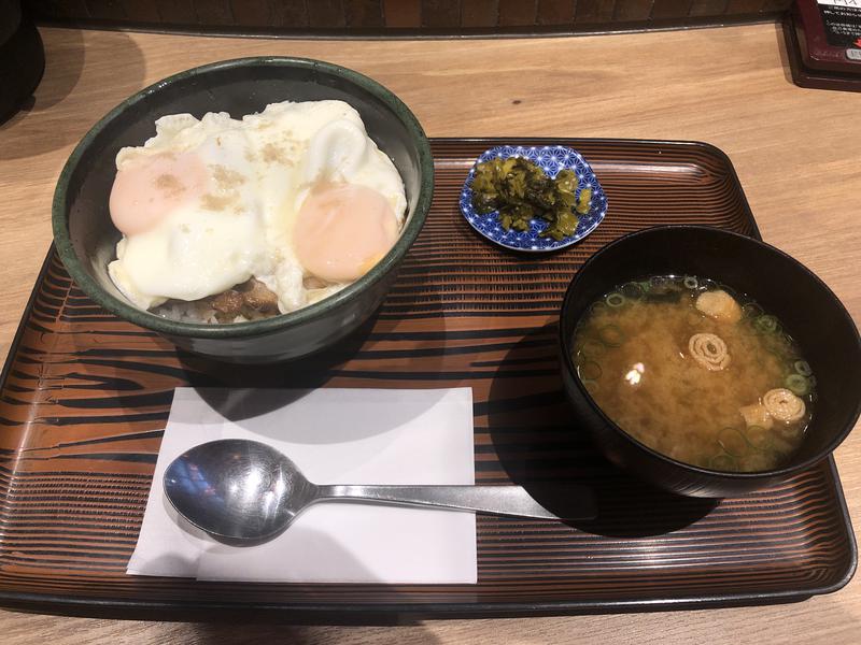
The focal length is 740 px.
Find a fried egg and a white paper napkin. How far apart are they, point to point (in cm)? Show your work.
Fried egg: at (253, 204), depth ≈ 31.7 cm
White paper napkin: at (327, 459), depth ≈ 31.4 cm
Gap across the image ≈ 11.3 cm
Depth gap = 31.7 - 31.4 = 0.3 cm
Distance = sqrt(gap across the image^2 + depth gap^2) = sqrt(11.3^2 + 0.3^2) = 11.3 cm
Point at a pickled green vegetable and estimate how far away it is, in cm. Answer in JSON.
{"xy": [528, 196], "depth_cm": 39.3}
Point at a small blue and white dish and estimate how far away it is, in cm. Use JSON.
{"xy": [538, 225], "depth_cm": 39.2}
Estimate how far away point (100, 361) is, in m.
0.347
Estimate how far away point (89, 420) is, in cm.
33.1
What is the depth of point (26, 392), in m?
0.337
